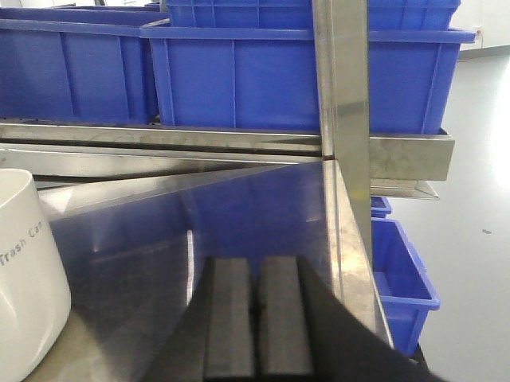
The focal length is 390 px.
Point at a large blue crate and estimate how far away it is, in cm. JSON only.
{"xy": [413, 63], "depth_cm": 53.8}
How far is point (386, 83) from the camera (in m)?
0.554
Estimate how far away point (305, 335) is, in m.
0.084
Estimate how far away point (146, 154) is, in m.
0.575
